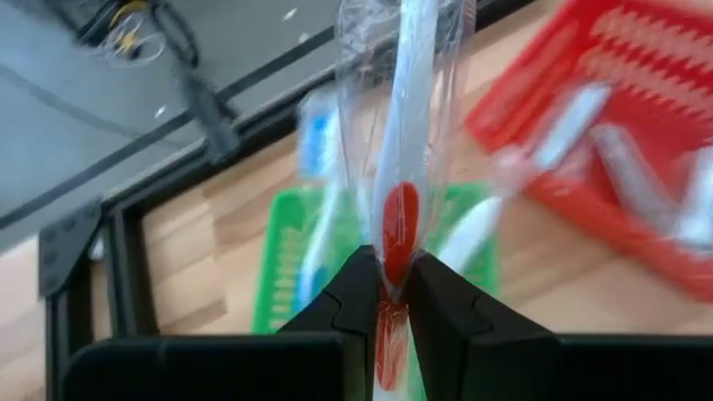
Operator: The spot at pixel 90,47: less than 830 mm from camera?
Robot: no
Operator: Estimate the camera's range to the spot at pixel 140,195. Roughly is fine. Reply in plain English.
Robot: The depth of the spot at pixel 140,195 is 280 mm.
Operator: Say how far the spot at pixel 579,45 is from the spot at pixel 359,325. Roughly is fine. Reply in plain English.
Robot: The straight-line distance between the spot at pixel 579,45 and the spot at pixel 359,325 is 229 mm.
Operator: What depth does the camera see the spot at pixel 82,147 at? Roughly is fine. Reply in plain English.
Robot: From the lens, the spot at pixel 82,147 is about 1652 mm away.
Operator: 20 mm: is the spot at pixel 642,352 farther than that from the camera?
Robot: yes
Operator: If I'm looking through this camera, how far away is the spot at pixel 537,291? Roughly is fine. Reply in plain English.
Robot: Seen from the camera, the spot at pixel 537,291 lies at a depth of 198 mm.
